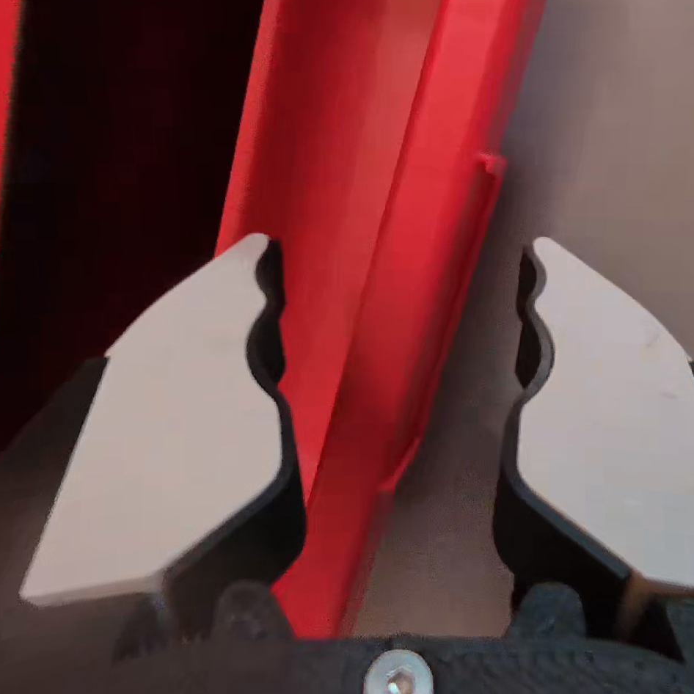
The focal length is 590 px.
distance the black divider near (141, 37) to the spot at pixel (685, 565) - 13.9 cm.
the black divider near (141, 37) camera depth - 12.7 cm.
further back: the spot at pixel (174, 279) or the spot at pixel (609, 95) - The spot at pixel (174, 279).
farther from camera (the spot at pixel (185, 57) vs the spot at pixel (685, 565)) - The spot at pixel (185, 57).
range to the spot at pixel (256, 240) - 12.2 cm.
